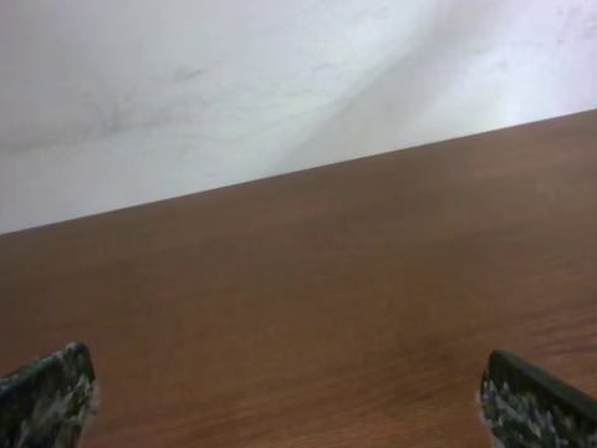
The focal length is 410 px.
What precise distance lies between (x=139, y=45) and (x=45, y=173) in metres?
0.23

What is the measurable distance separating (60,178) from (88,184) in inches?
1.56

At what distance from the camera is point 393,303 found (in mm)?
347

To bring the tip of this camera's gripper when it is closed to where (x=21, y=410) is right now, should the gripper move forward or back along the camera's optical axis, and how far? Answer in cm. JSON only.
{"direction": "back", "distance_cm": 2.7}

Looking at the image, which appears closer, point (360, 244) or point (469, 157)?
point (360, 244)

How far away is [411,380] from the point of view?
279 millimetres

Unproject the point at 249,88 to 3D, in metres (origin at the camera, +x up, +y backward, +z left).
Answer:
(0.188, -0.563, 0.069)

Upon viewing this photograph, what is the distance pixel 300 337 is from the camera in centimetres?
33.0

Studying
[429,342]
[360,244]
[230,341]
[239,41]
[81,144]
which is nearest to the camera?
[429,342]

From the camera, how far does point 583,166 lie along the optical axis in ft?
1.63

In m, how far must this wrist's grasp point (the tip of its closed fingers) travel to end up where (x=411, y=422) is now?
0.20

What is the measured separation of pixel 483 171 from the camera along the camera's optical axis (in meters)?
0.53

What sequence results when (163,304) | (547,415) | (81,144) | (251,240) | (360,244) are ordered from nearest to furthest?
(547,415)
(163,304)
(360,244)
(251,240)
(81,144)

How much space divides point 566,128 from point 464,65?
0.599 feet

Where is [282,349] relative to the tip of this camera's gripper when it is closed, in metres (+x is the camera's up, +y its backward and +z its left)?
(-0.066, -0.228, 0.011)

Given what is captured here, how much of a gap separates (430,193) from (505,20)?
287mm

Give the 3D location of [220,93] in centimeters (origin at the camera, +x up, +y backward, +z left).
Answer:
(18.1, -56.0, 10.8)

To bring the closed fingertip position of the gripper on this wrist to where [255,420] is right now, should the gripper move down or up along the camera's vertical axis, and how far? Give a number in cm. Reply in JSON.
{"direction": "down", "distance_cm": 9.9}

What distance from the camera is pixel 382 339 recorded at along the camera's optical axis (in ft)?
1.03

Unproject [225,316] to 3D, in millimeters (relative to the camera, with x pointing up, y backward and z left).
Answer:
(-85, -368, 66)

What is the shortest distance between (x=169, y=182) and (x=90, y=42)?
8.22 inches

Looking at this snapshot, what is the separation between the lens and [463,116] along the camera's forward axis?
0.63 metres

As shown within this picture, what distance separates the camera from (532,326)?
0.30m

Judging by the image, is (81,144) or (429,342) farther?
(81,144)

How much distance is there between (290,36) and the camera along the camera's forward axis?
1.763 feet

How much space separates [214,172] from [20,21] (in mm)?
300

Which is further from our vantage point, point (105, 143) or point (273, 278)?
point (105, 143)
